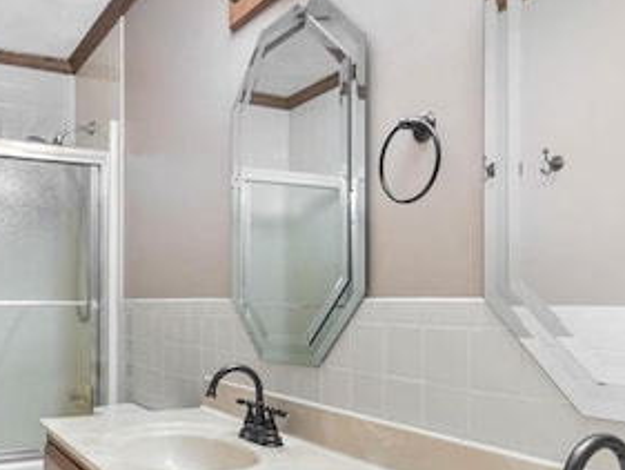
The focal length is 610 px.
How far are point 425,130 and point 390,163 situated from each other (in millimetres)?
113

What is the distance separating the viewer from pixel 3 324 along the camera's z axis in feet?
8.26

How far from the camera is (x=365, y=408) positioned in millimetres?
1350

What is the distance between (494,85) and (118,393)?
2.13 metres

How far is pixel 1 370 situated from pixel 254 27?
5.95 feet

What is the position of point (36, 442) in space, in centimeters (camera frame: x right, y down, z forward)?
(-125, 94, 254)

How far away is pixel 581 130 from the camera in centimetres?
107

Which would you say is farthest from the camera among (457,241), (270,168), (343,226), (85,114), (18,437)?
(85,114)

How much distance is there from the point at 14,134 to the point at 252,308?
221cm

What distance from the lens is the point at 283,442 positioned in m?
1.48

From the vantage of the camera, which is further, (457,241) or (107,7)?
(107,7)

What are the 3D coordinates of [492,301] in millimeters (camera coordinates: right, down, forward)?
(297, 122, 1141)

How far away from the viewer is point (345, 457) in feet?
4.42

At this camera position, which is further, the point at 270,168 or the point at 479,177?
the point at 270,168

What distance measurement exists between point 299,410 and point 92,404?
156cm

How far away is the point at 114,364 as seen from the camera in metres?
2.68

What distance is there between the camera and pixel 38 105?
10.9 feet

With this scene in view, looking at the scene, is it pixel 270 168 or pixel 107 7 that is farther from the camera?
pixel 107 7

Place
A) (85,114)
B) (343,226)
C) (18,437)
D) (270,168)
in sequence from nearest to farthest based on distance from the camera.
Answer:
1. (343,226)
2. (270,168)
3. (18,437)
4. (85,114)

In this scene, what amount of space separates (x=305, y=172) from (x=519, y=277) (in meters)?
0.66

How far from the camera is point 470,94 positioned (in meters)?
1.25

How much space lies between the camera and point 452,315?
121 centimetres

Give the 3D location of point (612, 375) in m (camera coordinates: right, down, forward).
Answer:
(0.42, 0.21, 0.98)
